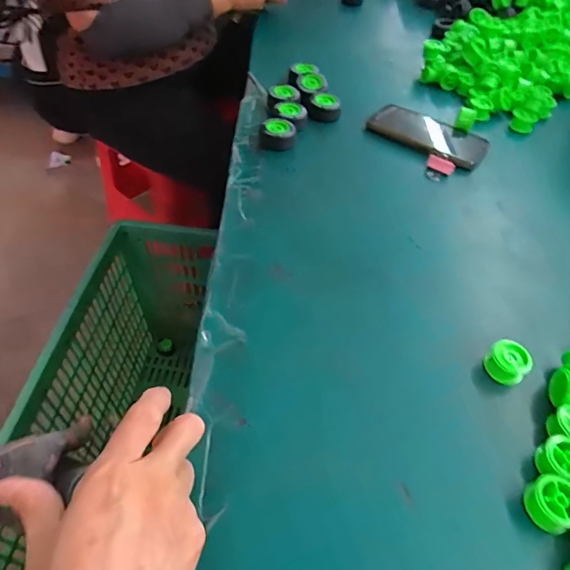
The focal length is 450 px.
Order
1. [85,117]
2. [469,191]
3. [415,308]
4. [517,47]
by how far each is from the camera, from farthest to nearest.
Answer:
1. [85,117]
2. [517,47]
3. [469,191]
4. [415,308]

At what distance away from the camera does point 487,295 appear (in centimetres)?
48.3

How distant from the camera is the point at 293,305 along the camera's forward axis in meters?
0.458

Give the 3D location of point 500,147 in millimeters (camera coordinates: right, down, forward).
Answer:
(312, -199, 654)

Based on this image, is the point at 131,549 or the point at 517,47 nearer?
the point at 131,549

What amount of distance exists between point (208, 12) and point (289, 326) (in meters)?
0.710

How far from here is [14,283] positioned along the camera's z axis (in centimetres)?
138.4

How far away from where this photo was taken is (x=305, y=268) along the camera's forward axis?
49.3 cm

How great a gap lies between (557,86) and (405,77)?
0.243m

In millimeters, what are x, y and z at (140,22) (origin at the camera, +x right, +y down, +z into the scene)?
(-255, -464, 799)

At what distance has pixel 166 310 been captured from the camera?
3.561ft

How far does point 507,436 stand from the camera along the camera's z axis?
378mm

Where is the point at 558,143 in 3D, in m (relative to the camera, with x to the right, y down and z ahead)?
(0.409, -0.212, 0.676)

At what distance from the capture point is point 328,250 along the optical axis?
51.0cm

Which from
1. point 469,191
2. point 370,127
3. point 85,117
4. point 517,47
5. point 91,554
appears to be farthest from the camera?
point 85,117

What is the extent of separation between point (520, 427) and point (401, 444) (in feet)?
0.349

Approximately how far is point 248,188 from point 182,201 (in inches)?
40.19

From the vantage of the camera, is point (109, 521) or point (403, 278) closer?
point (109, 521)

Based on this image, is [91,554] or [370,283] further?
[370,283]

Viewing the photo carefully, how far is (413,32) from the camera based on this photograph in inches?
37.44

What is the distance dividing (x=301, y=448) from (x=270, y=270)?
0.193 meters

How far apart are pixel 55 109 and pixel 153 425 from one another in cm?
148.6

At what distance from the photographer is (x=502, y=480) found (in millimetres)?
355
